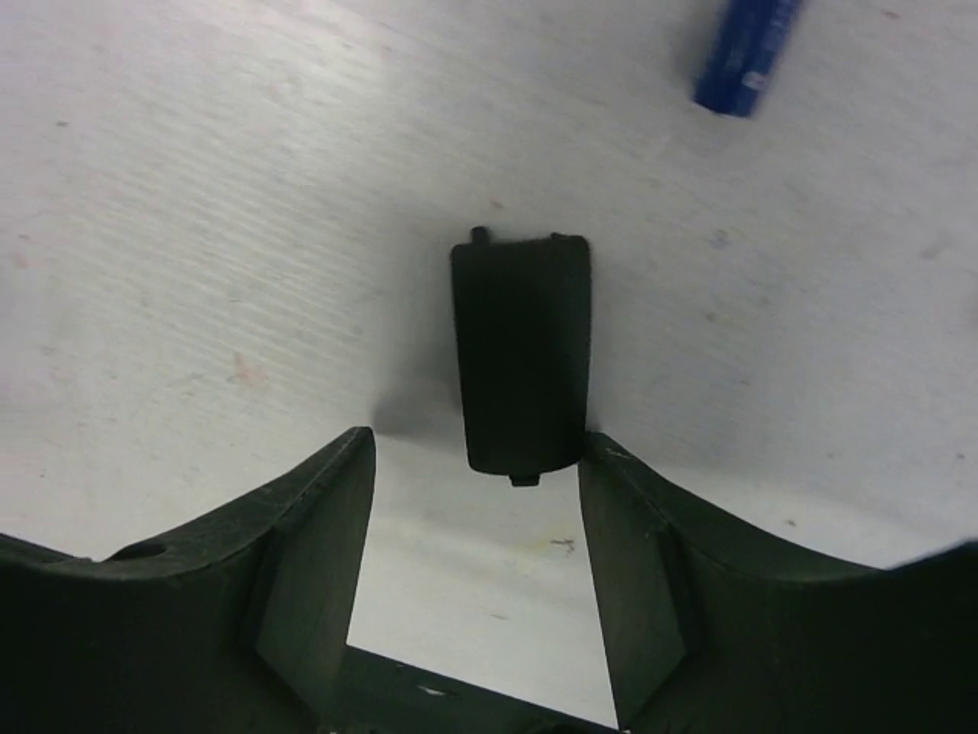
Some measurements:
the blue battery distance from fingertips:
102 millimeters.
